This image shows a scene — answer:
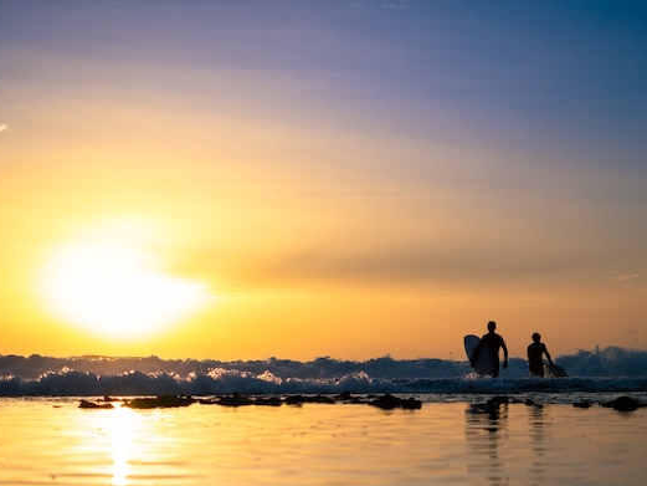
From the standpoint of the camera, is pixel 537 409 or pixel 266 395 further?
pixel 266 395

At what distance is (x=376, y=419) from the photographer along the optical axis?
22595 millimetres

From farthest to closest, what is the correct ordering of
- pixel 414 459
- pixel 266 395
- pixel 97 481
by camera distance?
pixel 266 395 > pixel 414 459 > pixel 97 481

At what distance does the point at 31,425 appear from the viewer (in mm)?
20897

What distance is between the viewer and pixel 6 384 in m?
38.5

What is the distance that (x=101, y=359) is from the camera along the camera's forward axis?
66834 millimetres

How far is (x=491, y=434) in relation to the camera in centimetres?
1801

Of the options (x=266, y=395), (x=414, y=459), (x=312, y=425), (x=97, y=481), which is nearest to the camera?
(x=97, y=481)

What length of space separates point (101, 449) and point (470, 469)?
20.0 feet

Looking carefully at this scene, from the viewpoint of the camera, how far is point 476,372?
1695 inches

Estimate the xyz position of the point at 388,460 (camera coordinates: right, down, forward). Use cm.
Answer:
(93, 312, 1411)

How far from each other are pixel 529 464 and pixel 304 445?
14.1 feet

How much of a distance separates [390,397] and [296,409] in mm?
2680

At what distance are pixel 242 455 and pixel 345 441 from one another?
2674 mm

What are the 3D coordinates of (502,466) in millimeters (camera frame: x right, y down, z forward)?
(2389, 2989, 13177)

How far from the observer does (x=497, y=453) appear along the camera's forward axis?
48.7 feet

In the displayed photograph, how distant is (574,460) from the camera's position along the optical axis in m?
14.0

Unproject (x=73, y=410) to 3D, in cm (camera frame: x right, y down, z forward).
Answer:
(-682, 458, 2665)

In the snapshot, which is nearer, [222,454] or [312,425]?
[222,454]

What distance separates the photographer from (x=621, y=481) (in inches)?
470

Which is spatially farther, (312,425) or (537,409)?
(537,409)

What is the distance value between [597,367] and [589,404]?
47.7 meters

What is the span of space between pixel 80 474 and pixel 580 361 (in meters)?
66.5
